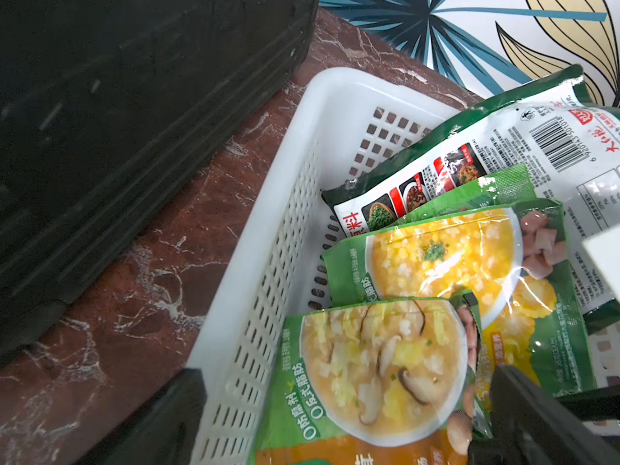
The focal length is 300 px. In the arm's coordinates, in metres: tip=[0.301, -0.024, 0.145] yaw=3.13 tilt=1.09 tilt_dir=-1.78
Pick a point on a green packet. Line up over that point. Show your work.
Green packet: pixel (373, 378)
Where the gripper would land: (281, 398)
Error right in the image ≈ 0.046 m
Error up in the image ≈ 0.009 m
Image right, in the arm's axes = (cos(yaw), sin(yaw)) = (cos(3.13), sin(3.13)) = (-1.000, 0.012)
Image up, in the arm's axes = (-sin(yaw), cos(yaw)) = (-0.012, -1.000)
Move = error right · image right + error up · image up = 0.046 · (-1.000, 0.012) + 0.009 · (-0.012, -1.000) = (-0.046, -0.008) m
Goal = tip + move = (0.301, -0.024) + (-0.046, -0.008) = (0.255, -0.032) m
Length of the move = √((-0.046)² + (-0.008)²) = 0.047 m
Lined up before moving (within 0.02 m)? 0.047 ≥ 0.02, so no
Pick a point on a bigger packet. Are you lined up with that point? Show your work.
Bigger packet: pixel (601, 164)
Where the gripper would land: (281, 398)
Error right in the image ≈ 0.159 m
Error up in the image ≈ 0.113 m
Image right, in the arm's axes = (cos(yaw), sin(yaw)) = (cos(3.13), sin(3.13)) = (-1.000, 0.012)
Image up, in the arm's axes = (-sin(yaw), cos(yaw)) = (-0.012, -1.000)
Move = error right · image right + error up · image up = 0.159 · (-1.000, 0.012) + 0.113 · (-0.012, -1.000) = (-0.160, -0.111) m
Goal = tip + move = (0.301, -0.024) + (-0.160, -0.111) = (0.141, -0.135) m
Length of the move = √((-0.160)² + (-0.111)²) = 0.195 m
Lined up (within 0.02 m)? 0.195 ≥ 0.02, so no
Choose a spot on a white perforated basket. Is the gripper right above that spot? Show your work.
White perforated basket: pixel (361, 117)
Where the gripper would land: (281, 398)
Error right in the image ≈ 0.029 m
Error up in the image ≈ 0.174 m
Image right, in the arm's axes = (cos(yaw), sin(yaw)) = (cos(3.13), sin(3.13)) = (-1.000, 0.012)
Image up, in the arm's axes = (-sin(yaw), cos(yaw)) = (-0.012, -1.000)
Move = error right · image right + error up · image up = 0.029 · (-1.000, 0.012) + 0.174 · (-0.012, -1.000) = (-0.031, -0.174) m
Goal = tip + move = (0.301, -0.024) + (-0.031, -0.174) = (0.270, -0.198) m
Length of the move = √((-0.031)² + (-0.174)²) = 0.177 m
Lined up (within 0.02 m)? 0.177 ≥ 0.02, so no
